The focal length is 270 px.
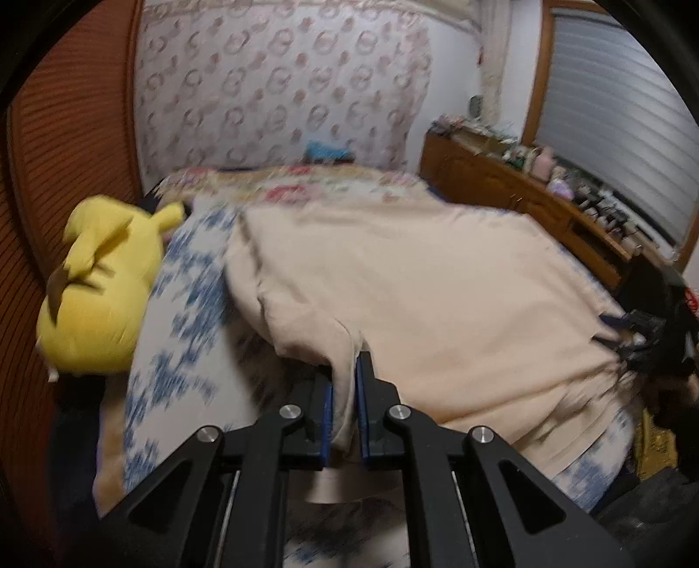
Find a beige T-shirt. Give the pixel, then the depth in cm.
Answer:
(416,285), 26.0 cm

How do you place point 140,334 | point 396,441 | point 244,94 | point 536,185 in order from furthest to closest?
point 244,94 → point 536,185 → point 140,334 → point 396,441

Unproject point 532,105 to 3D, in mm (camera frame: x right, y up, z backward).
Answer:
(1369, 1365, -1257)

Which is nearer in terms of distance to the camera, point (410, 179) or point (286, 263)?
point (286, 263)

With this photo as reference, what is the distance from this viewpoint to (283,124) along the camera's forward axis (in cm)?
166.3

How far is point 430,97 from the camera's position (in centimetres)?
175.9

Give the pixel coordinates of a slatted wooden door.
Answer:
(66, 132)

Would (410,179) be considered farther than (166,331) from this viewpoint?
Yes

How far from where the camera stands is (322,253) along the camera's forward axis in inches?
11.10

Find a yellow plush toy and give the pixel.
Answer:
[101,285]

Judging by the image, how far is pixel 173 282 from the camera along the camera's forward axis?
225mm

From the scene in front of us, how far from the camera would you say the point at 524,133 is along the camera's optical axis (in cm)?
142.4

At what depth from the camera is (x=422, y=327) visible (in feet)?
0.709

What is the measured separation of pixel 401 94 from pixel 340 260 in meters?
2.112

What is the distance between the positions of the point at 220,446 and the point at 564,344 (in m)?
0.300

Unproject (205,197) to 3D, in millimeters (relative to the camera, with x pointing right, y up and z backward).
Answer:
(-594, 393, -969)

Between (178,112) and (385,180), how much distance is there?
1.559 metres

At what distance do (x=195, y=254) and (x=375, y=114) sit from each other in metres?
2.051

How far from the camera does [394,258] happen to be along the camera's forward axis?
29.3cm

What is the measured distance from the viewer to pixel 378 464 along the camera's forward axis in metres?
0.066
